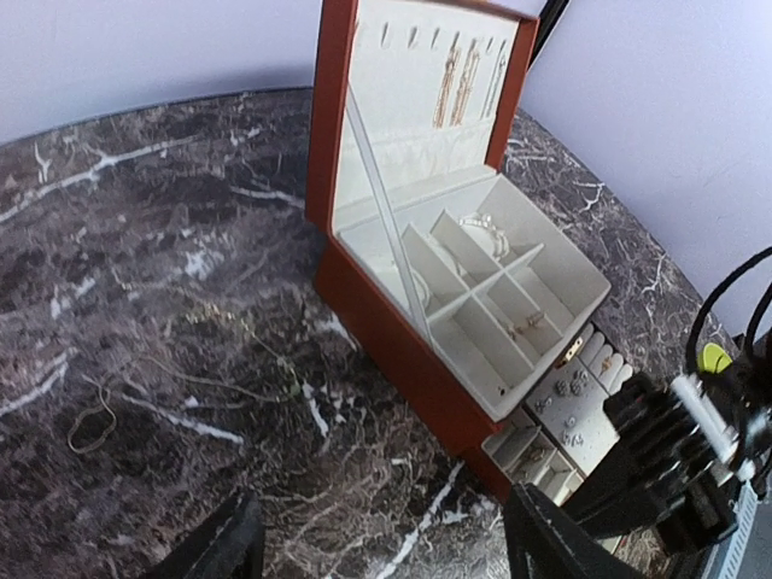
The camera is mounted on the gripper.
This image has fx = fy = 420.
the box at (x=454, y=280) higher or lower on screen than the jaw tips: higher
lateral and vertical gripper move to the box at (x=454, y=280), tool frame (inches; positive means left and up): [-2.4, -1.6]
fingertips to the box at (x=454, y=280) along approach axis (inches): 9.8
